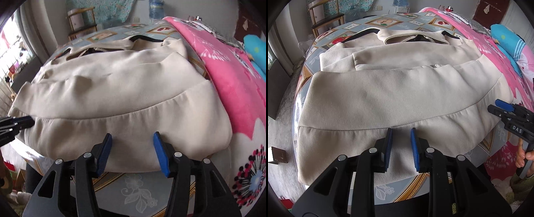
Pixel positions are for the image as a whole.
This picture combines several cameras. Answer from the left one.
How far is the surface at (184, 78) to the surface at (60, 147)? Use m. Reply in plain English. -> Straight-line distance, the surface at (184, 78) to the surface at (60, 147): 0.201 metres.
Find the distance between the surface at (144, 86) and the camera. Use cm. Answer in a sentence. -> The camera sees the surface at (144, 86) at a depth of 14.3 centimetres.
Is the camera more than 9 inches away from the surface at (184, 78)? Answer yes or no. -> No.
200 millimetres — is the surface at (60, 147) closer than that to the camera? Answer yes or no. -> Yes.
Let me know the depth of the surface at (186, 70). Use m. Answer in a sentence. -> Measured from the camera, the surface at (186, 70) is 0.139 metres away.
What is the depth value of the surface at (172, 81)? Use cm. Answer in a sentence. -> The surface at (172, 81) is at a depth of 13.9 centimetres.
